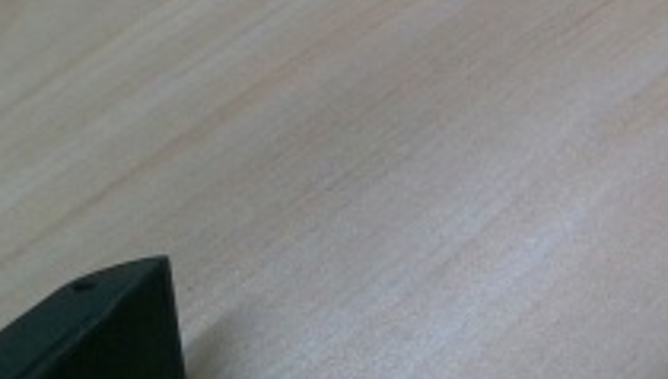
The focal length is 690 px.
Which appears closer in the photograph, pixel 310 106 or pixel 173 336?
pixel 173 336

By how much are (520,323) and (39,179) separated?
4.59 inches

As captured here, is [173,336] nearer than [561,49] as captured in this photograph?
Yes

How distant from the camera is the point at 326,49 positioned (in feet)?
0.595

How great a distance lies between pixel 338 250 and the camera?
0.152 meters

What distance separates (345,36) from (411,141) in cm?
3.8

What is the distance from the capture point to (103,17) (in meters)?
0.199

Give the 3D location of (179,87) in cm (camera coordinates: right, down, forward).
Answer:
(-3.7, -2.5, 18.2)

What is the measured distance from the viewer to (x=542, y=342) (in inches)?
5.23

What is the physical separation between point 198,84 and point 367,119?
0.044 m

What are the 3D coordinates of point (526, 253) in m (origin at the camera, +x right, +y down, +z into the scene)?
(0.041, 0.014, 0.143)

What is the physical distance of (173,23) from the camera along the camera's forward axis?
0.637 feet

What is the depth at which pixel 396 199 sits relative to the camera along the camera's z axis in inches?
6.12

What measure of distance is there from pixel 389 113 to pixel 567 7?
56 millimetres

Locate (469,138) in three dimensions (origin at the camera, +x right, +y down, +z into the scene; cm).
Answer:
(3.2, -1.2, 16.0)

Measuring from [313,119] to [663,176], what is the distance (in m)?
0.083

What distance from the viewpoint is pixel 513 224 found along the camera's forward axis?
14.7 cm

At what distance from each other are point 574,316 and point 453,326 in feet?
0.081

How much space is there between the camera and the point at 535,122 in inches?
6.26

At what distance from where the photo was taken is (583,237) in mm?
142

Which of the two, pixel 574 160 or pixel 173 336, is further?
pixel 574 160
